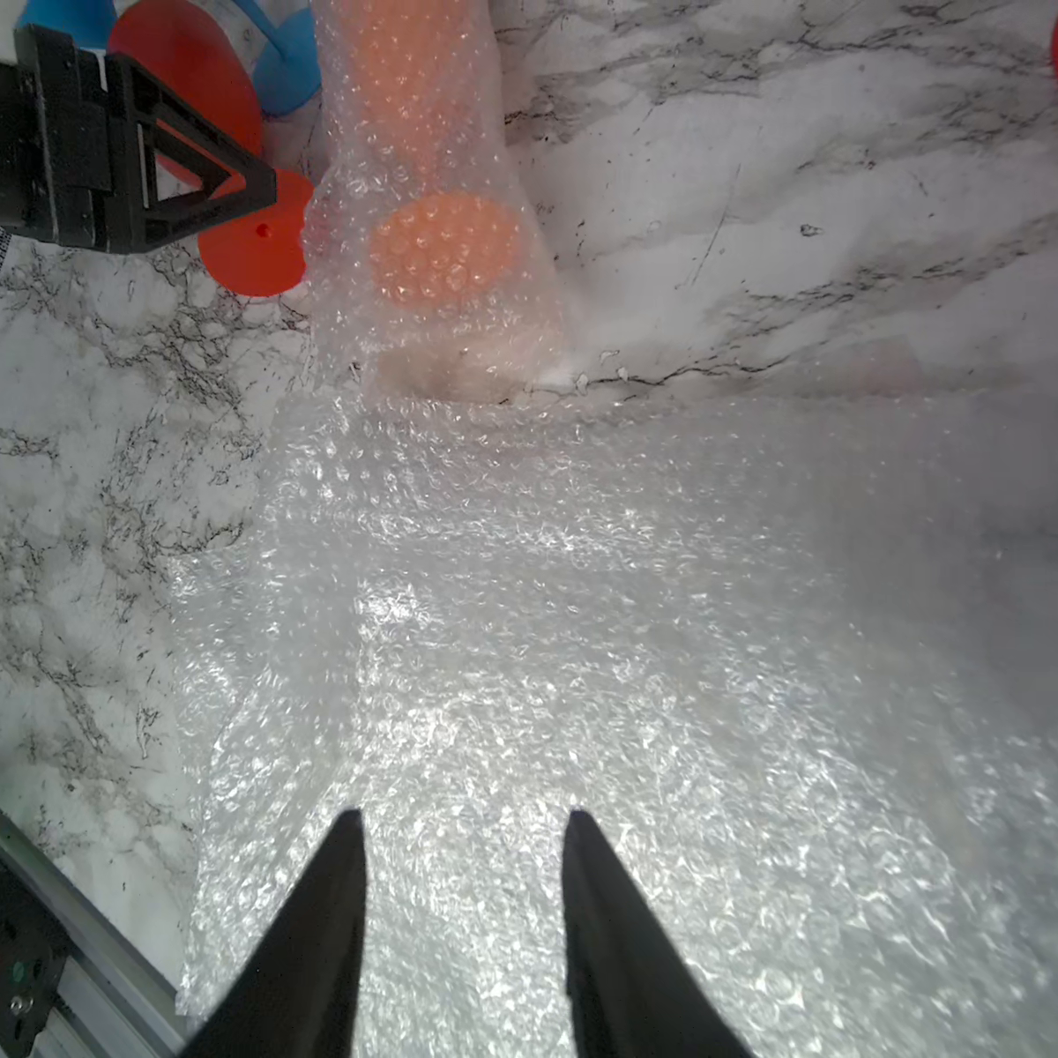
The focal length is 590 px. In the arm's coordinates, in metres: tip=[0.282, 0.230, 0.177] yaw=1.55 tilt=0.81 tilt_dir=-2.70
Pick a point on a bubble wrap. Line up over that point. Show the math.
Bubble wrap: at (659, 619)
Going straight down, the gripper lands at: (638, 745)
Gap right in the image ≈ 0.011 m
Gap up in the image ≈ 0.046 m
Image right, in the arm's axes = (cos(yaw), sin(yaw)) = (cos(1.55), sin(1.55)) = (0.021, 1.000)
Image up, in the arm's axes = (-sin(yaw), cos(yaw)) = (-1.000, 0.021)
Move = gap right × image right + gap up × image up = 0.011 × (0.021, 1.000) + 0.046 × (-1.000, 0.021) = (-0.046, 0.012) m
Goal = tip + move = (0.282, 0.230) + (-0.046, 0.012) = (0.236, 0.242) m
Length of the move = √((-0.046)² + 0.012²) = 0.048 m
Already lined up (within 0.02 m)? 0.048 ≥ 0.02, so no
